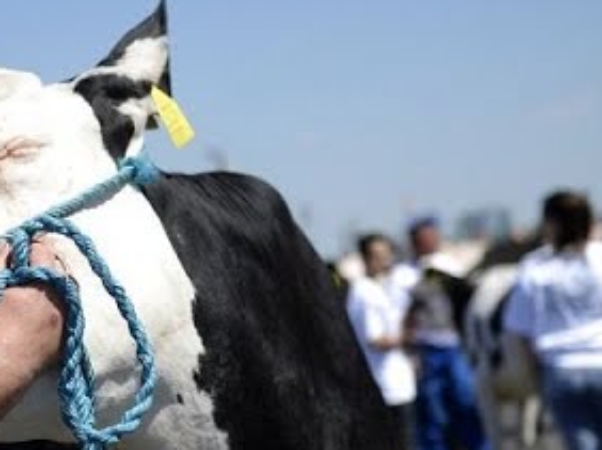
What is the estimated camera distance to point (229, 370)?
2.29 meters

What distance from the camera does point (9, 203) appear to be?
1.98m

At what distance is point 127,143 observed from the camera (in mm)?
2209

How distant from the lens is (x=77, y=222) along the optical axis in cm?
202

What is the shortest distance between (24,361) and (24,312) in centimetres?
7

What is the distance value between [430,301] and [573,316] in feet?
12.1

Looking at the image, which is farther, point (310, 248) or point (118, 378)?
point (310, 248)

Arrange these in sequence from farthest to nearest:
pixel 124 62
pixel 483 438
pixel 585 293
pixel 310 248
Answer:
pixel 483 438
pixel 585 293
pixel 310 248
pixel 124 62

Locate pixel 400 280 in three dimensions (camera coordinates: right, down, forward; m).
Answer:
(0.74, 0.42, 10.26)

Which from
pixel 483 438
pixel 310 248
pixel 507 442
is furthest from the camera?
pixel 507 442

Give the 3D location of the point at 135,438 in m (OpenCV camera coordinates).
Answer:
(-0.27, 0.35, 2.16)

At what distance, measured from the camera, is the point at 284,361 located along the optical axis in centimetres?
247

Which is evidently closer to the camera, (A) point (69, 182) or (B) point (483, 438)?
(A) point (69, 182)

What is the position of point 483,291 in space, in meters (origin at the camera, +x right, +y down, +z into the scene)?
(1.41, 0.52, 10.63)

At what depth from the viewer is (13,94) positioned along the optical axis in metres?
2.16

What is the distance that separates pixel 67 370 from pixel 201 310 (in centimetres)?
40

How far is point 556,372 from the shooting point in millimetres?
7257

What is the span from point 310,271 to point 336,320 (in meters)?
0.12

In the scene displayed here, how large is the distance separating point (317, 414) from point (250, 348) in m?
0.26

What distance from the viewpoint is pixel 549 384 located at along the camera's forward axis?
736cm

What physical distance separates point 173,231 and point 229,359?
0.78ft

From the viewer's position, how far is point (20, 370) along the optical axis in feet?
5.84

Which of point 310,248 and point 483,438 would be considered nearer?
point 310,248
